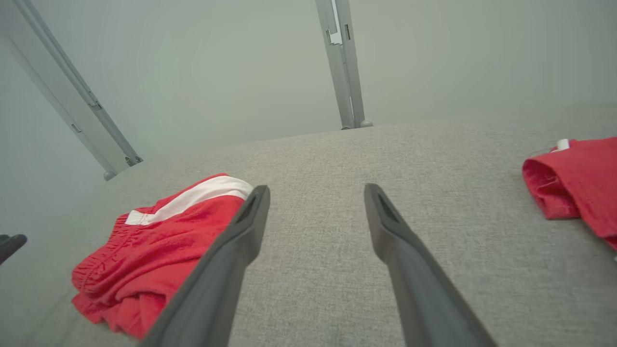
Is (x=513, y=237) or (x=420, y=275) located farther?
(x=513, y=237)

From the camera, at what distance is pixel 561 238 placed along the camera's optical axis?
166 mm

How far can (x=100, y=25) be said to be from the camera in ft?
2.341

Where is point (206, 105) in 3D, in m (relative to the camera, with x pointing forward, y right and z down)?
(0.789, -0.336, -0.225)

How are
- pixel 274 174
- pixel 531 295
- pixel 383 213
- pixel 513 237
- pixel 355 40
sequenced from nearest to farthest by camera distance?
pixel 383 213 < pixel 531 295 < pixel 513 237 < pixel 274 174 < pixel 355 40

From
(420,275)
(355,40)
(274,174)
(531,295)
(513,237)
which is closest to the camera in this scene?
(420,275)

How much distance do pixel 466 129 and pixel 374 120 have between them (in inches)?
15.34

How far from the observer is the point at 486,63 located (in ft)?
1.692

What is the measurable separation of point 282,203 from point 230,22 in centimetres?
56.9

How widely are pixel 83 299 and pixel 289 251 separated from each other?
0.646 ft

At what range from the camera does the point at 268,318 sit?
0.586ft

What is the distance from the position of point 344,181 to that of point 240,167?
0.603ft

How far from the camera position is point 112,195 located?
0.446 m

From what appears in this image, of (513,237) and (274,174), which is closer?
(513,237)

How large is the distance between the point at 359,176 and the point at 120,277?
0.253m

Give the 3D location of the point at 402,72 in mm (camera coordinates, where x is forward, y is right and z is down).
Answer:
(586, 238, -249)

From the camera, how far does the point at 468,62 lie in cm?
52.5

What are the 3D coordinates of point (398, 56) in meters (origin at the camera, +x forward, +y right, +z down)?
(0.565, 0.220, -0.280)

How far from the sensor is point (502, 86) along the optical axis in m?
0.529

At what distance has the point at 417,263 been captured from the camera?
0.069m

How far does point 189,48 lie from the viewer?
685 mm

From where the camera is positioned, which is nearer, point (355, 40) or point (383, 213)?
point (383, 213)

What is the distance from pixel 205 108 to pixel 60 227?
515 mm
